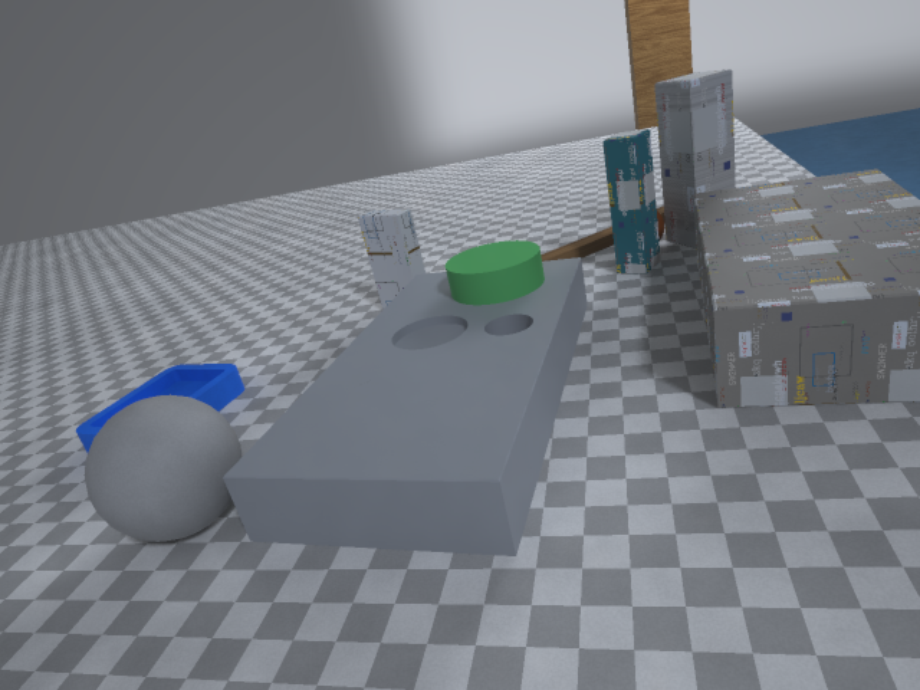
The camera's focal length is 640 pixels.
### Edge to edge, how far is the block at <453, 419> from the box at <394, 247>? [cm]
roughly 0.8 cm

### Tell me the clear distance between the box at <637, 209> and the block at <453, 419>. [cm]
roughly 5.2 cm

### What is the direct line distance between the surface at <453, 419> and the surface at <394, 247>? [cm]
roughly 20.5 cm

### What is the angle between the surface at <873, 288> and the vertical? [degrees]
roughly 89°

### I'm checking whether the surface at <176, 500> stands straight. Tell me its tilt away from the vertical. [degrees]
roughly 1°

